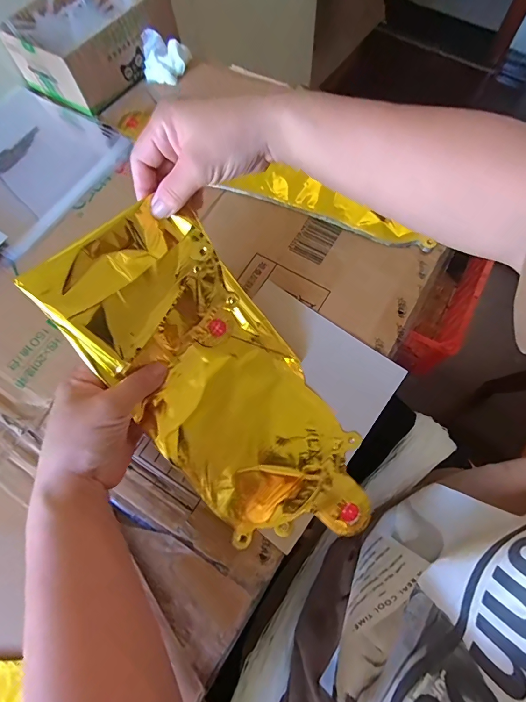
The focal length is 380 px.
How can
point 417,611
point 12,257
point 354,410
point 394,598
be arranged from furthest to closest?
1. point 12,257
2. point 354,410
3. point 394,598
4. point 417,611

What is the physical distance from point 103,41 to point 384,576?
65.3cm

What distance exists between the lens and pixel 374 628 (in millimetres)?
268

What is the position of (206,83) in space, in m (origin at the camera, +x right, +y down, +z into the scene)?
(-0.079, -0.373, 0.524)

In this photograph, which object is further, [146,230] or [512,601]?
[146,230]

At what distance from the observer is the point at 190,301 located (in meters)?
0.316

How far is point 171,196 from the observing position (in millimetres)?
279

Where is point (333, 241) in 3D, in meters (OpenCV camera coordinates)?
(0.076, -0.119, 0.408)

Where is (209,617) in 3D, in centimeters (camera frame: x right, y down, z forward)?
(-4.1, 20.8, 29.3)

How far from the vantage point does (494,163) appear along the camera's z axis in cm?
24.1

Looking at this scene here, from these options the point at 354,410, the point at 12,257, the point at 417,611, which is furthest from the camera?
the point at 12,257

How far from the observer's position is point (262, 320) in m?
0.342

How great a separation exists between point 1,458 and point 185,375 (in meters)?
0.186

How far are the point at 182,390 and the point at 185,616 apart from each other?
17.6cm

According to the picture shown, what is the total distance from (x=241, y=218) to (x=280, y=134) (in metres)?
0.179

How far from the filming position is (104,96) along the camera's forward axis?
48.9 cm

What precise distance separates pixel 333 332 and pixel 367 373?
5.2cm

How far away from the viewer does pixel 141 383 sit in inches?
11.34

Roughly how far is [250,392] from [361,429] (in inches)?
4.46

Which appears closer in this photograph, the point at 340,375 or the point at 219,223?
the point at 340,375

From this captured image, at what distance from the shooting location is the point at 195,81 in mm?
522

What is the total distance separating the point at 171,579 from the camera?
11.90 inches
